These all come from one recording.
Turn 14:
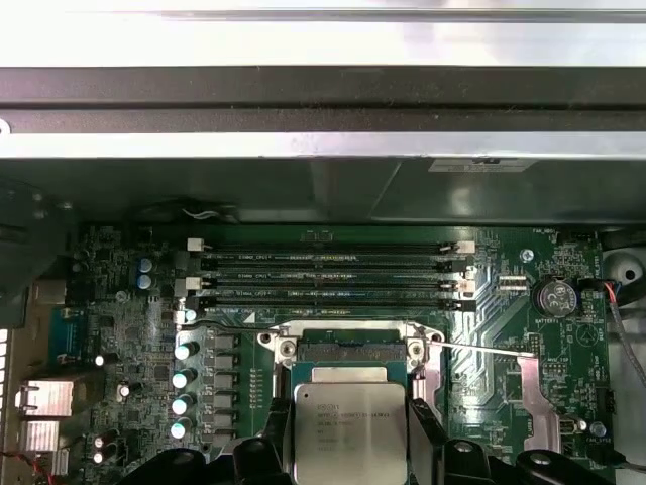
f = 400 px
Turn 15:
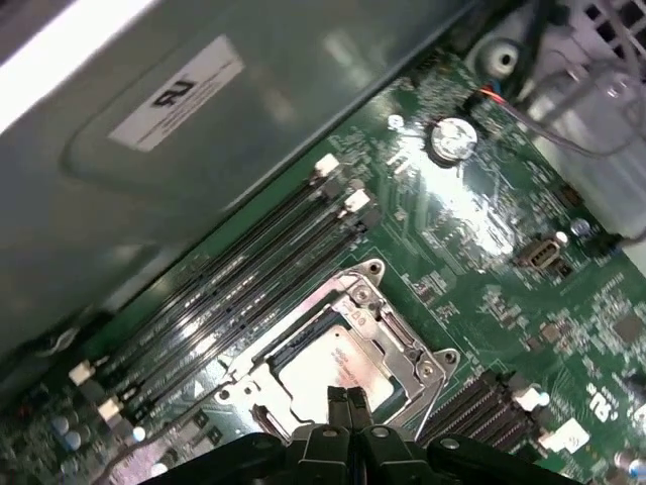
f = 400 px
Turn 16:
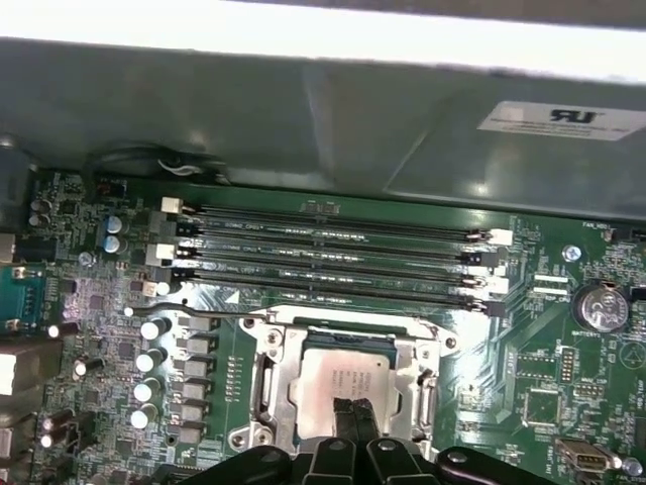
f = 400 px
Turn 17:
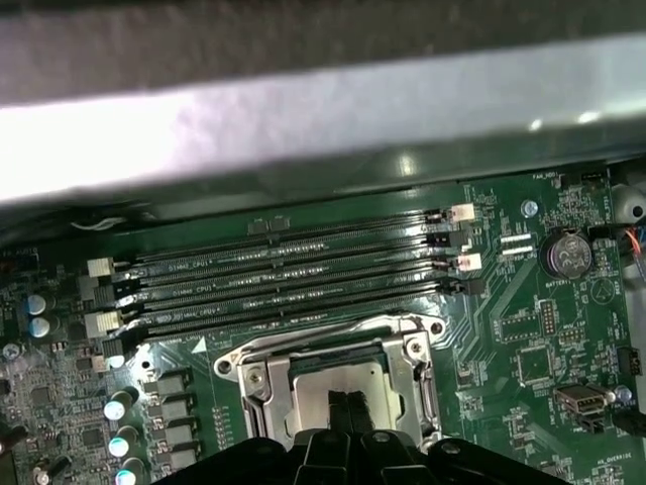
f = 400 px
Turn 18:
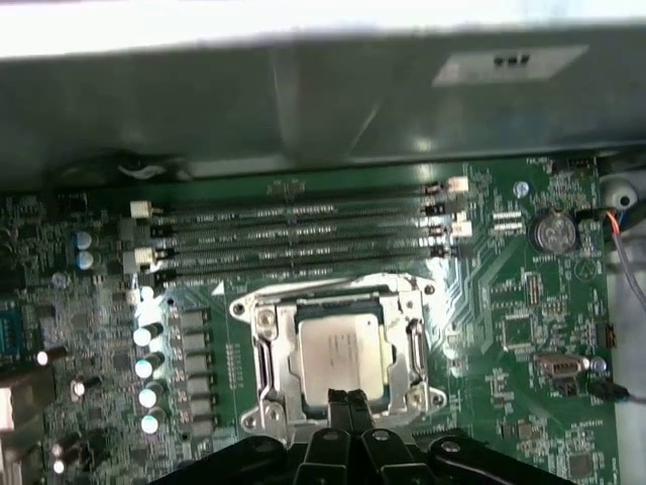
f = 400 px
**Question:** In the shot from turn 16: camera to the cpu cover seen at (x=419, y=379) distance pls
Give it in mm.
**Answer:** around 179 mm

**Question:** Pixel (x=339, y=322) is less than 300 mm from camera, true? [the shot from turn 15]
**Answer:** yes

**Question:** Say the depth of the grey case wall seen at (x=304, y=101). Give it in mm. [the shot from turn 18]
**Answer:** around 105 mm

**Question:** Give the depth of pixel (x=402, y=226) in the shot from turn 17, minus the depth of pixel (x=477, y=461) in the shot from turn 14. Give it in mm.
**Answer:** 73 mm

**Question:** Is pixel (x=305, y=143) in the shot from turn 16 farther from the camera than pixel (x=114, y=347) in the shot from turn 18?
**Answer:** no

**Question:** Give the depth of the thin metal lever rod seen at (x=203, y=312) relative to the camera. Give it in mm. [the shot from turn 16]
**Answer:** around 166 mm

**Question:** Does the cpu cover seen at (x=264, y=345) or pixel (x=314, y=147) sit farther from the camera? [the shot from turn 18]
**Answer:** the cpu cover seen at (x=264, y=345)

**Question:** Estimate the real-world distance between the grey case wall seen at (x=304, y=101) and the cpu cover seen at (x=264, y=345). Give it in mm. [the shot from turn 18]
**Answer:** around 122 mm

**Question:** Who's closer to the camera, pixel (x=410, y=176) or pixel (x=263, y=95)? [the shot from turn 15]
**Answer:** pixel (x=263, y=95)

